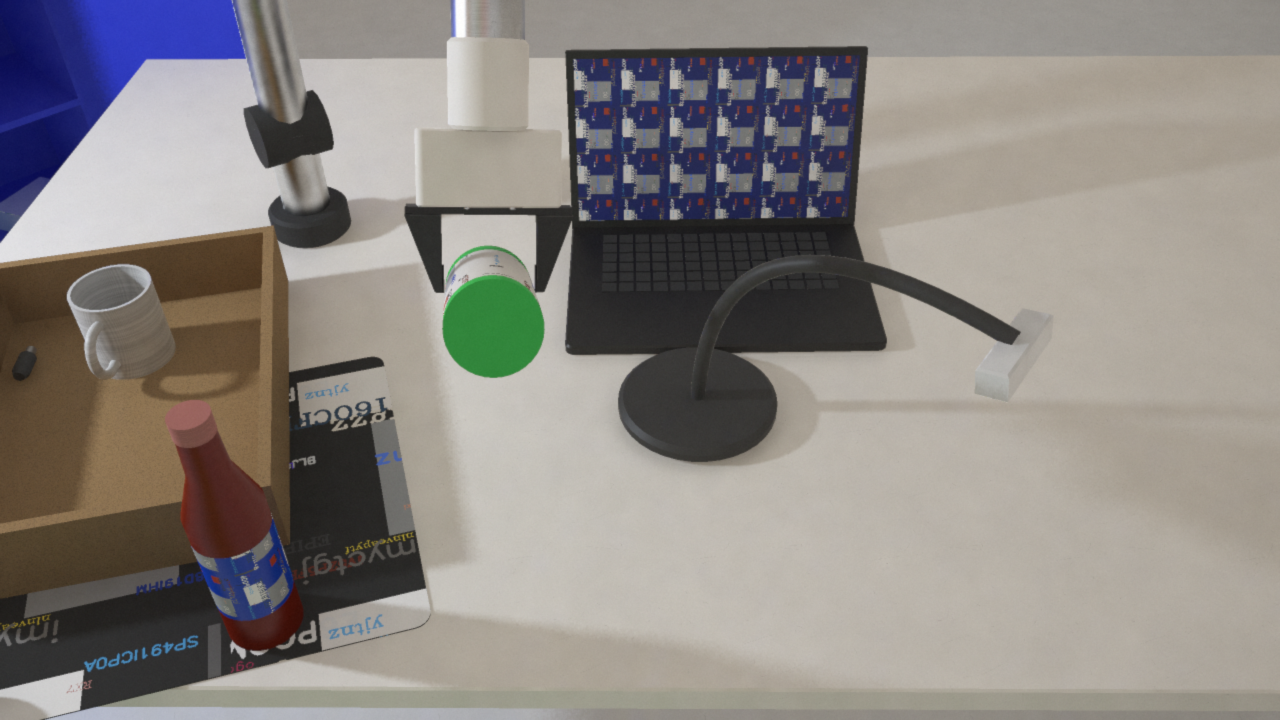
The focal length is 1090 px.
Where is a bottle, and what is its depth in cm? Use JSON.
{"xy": [233, 535], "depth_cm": 78.7}
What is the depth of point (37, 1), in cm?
184.3
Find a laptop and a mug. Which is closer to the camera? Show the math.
Laptop: pixel (715, 198), depth ≈ 129.4 cm
Mug: pixel (124, 328), depth ≈ 108.1 cm
Comparison: 108.1 < 129.4
Closer: mug
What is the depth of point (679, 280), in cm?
122.5
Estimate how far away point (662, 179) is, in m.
1.284
